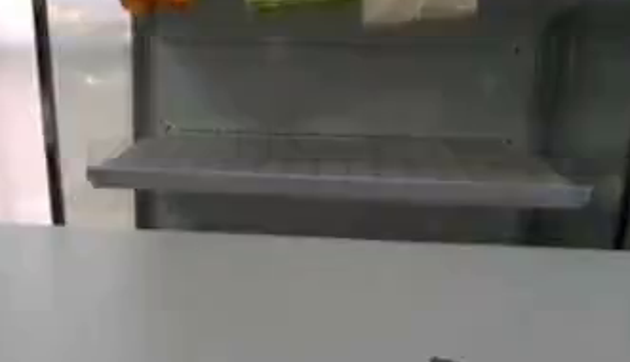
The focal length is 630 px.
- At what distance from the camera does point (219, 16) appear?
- approx. 145 cm
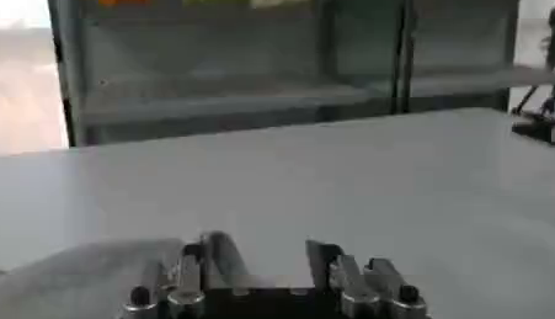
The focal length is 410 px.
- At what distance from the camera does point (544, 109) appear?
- approx. 227 cm
